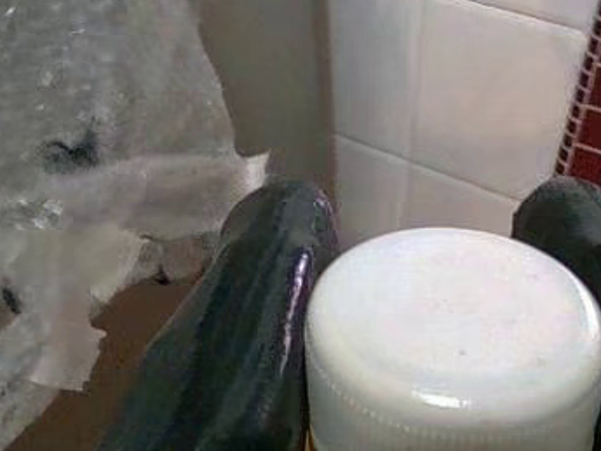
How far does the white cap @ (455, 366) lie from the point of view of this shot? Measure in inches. 2.4
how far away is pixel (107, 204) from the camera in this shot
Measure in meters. 0.359
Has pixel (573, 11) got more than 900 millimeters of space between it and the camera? No.
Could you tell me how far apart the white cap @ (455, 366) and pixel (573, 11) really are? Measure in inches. 24.5
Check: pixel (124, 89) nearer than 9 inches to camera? No.
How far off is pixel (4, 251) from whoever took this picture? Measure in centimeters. 30.6
